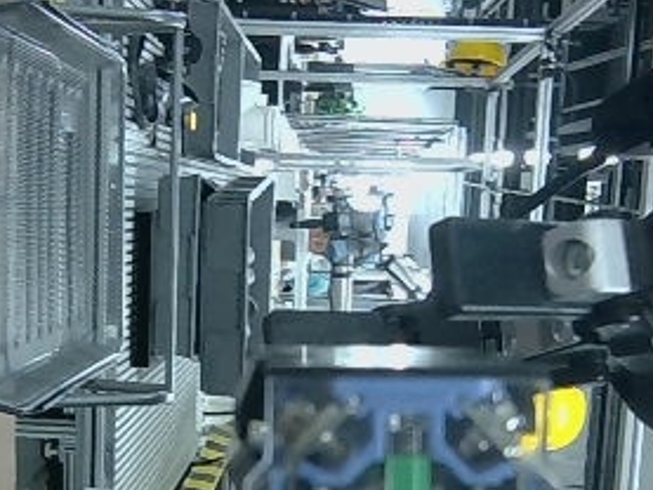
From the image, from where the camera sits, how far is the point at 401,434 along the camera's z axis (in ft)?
0.397

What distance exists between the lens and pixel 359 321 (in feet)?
0.744

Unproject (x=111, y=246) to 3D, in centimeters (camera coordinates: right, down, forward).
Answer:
(-19.9, 0.1, 101.1)

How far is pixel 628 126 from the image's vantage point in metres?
0.371

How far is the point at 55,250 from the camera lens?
2.897 feet

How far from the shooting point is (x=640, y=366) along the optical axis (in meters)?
0.281

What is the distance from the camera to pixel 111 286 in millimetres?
1012

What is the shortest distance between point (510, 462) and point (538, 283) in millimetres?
101

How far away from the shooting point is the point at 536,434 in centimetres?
12.3

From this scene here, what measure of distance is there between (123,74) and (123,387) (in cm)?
27.6

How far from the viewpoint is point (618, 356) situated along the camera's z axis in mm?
245

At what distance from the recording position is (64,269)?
0.899 meters

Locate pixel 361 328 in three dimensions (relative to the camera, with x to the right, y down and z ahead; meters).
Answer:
(0.007, 0.017, 0.223)

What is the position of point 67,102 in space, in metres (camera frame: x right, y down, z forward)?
(-0.208, -0.113, 0.883)
